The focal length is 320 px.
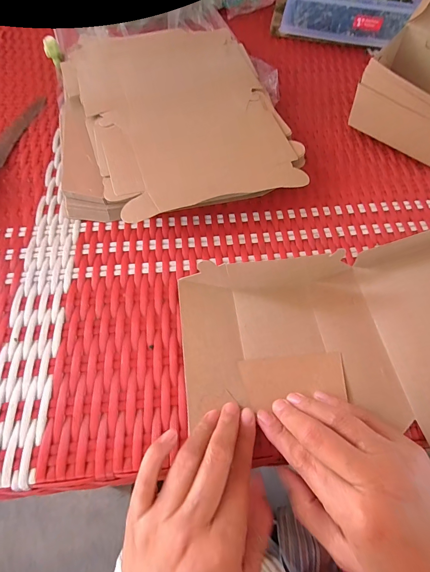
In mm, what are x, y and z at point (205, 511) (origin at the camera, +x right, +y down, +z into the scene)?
(-6, 127, 178)

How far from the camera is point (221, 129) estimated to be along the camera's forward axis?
367mm

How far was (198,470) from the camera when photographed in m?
0.191

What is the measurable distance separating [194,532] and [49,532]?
2.827 feet

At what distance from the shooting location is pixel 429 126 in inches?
13.13

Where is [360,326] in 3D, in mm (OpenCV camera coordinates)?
(128, 36, 281)

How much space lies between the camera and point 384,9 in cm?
48.5

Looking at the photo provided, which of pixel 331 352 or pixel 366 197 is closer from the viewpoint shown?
pixel 331 352

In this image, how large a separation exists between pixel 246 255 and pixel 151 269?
0.311 ft

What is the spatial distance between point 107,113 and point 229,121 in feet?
0.464

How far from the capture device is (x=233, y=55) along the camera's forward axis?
0.435m

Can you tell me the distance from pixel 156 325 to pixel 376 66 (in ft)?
1.147

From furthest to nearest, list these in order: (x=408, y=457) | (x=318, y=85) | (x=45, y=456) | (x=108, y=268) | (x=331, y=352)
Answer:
(x=318, y=85), (x=108, y=268), (x=331, y=352), (x=45, y=456), (x=408, y=457)

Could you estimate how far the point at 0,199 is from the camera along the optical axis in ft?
1.139

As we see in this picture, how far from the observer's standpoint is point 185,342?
0.871ft

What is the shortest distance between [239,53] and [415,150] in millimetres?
266

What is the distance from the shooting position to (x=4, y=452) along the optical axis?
22.3 cm

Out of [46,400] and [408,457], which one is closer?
[408,457]

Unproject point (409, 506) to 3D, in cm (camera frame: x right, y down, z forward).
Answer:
(10.6, 12.0, 17.2)

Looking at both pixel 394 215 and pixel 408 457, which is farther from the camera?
pixel 394 215

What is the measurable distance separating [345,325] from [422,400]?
7.8cm

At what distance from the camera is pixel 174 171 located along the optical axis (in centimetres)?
33.2

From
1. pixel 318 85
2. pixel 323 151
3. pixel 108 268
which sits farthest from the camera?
pixel 318 85
